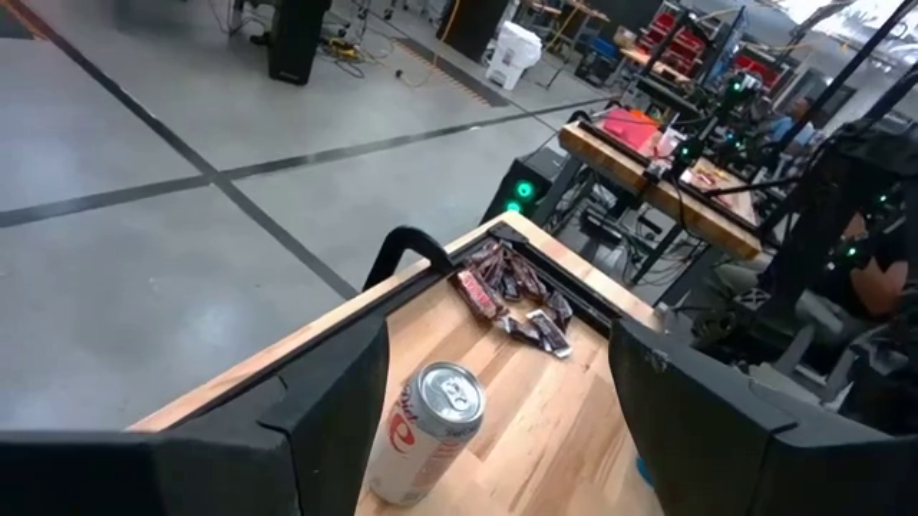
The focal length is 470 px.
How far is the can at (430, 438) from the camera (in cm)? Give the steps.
Actual size: about 5.9 cm
Opposite edges: (393, 409), (455, 458)
Size in pixels = sqrt((455 - 393)^2 + (458 - 409)^2) = 79 px
Distance = focal length * actual size / size in pixels = 470 * 5.9 / 79 = 35.1 cm
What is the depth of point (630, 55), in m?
5.59
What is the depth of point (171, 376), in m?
1.28
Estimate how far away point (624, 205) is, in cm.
303.6
